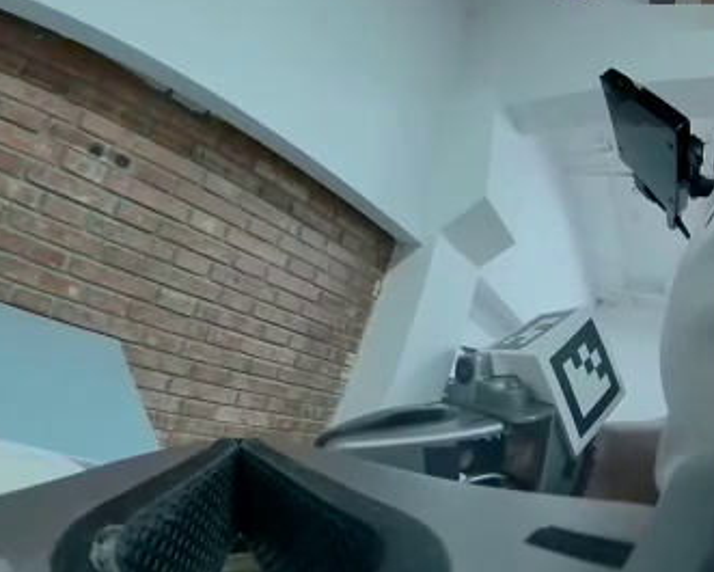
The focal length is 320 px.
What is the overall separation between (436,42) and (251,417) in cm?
180.6

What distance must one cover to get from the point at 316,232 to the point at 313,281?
174mm

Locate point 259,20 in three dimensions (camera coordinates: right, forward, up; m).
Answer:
(-0.214, 0.754, 0.764)

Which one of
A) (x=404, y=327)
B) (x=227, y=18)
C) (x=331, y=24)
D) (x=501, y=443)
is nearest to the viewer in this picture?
(x=501, y=443)

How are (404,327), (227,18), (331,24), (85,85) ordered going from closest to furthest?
(85,85), (227,18), (331,24), (404,327)

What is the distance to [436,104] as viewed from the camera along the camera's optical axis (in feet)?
4.63

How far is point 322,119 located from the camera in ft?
3.11

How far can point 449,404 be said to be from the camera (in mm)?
242

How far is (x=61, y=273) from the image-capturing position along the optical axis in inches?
21.96

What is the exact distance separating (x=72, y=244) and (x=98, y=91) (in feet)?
1.36

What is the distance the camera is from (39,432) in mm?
219

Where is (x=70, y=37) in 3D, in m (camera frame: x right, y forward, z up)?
(-0.625, 0.456, 0.629)

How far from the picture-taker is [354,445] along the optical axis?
17.3 cm

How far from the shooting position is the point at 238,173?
2.931 ft

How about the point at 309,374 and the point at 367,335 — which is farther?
the point at 367,335

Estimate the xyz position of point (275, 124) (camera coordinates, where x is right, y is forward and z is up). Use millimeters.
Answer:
(-200, 825, 448)

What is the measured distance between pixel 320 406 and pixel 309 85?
1142mm

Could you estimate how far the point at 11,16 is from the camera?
0.35 m

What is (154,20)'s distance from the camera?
541 mm

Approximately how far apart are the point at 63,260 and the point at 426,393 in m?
1.44

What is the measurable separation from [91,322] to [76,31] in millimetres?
742

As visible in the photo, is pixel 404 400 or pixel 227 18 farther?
pixel 404 400

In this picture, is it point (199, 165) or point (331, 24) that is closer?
point (199, 165)
